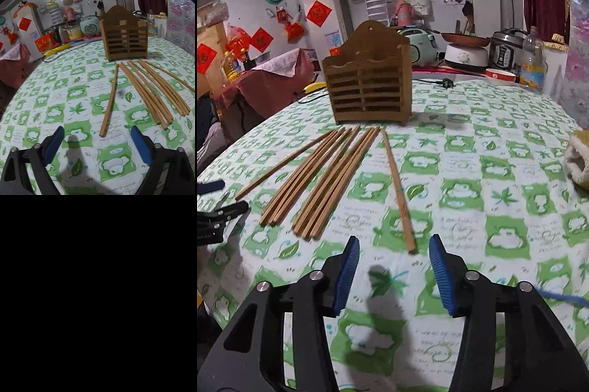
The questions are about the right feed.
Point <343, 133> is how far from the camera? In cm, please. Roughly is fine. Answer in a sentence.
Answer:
From the lens, point <343, 133> is about 30 cm away.
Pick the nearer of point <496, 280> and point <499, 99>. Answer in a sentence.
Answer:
Measured from the camera, the closer of point <496, 280> and point <499, 99> is point <496, 280>.
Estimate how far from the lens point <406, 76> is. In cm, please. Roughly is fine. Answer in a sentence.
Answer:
The camera depth at point <406, 76> is 25 cm.
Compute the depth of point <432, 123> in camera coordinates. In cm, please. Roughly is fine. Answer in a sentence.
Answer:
From the viewpoint of this photo, point <432, 123> is 29 cm away.
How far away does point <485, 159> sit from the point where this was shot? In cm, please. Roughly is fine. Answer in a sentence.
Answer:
As far as I can tell, point <485, 159> is 21 cm from the camera.
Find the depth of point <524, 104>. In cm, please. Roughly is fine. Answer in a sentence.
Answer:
The camera is separated from point <524, 104> by 36 cm.
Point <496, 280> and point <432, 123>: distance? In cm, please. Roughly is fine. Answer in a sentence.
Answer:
The actual distance between point <496, 280> and point <432, 123> is close to 25 cm.
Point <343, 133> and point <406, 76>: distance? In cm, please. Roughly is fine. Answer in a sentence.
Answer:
The segment joining point <343, 133> and point <406, 76> has a length of 14 cm.
